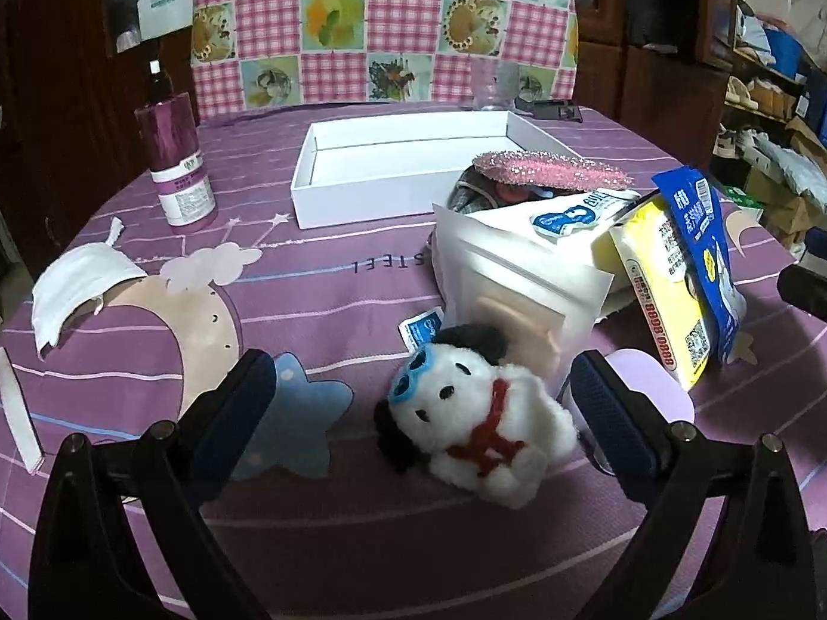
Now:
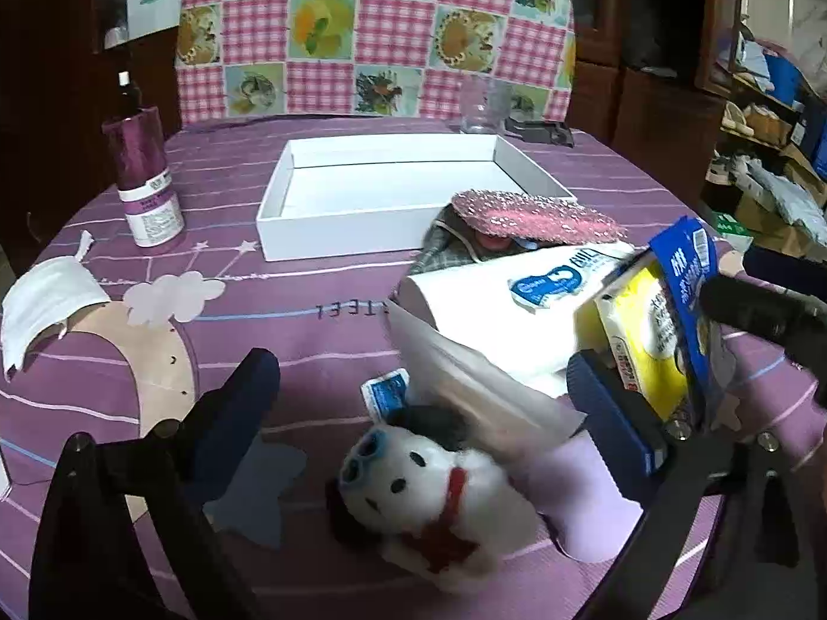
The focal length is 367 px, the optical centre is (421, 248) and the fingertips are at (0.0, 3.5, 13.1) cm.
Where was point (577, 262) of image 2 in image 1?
[590, 202]
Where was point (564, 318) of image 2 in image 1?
[582, 248]
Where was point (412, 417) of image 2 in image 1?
[453, 336]
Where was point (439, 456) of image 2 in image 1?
[482, 366]
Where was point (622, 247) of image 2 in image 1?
[630, 192]
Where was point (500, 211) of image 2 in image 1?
[519, 161]
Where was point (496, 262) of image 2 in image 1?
[517, 206]
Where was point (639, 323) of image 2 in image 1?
[649, 247]
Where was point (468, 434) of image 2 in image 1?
[505, 351]
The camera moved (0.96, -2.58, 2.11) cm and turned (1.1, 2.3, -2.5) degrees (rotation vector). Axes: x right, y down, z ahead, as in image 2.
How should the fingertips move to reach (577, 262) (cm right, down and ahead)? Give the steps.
In image 1: (590, 202)
Lens distortion: too large to triangulate
Depth by eye: about 18.0 cm
Right of the camera: about 8.2 cm
Down from the camera: about 0.8 cm
From the fingertips = (right, down, depth) - fingertips = (8.2, 0.8, 18.0) - (0.0, 3.5, 13.1) = (8.2, -2.7, 4.9) cm
Between the fingers? no
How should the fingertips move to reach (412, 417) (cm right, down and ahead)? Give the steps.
In image 1: (453, 336)
Lens distortion: too large to triangulate
Depth by eye: about 13.0 cm
Right of the camera: about -0.4 cm
Down from the camera: about 6.5 cm
From the fingertips = (right, down, depth) - fingertips = (-0.4, 6.5, 13.0) - (0.0, 3.5, 13.1) = (-0.4, 3.0, -0.1) cm
Between the fingers? no
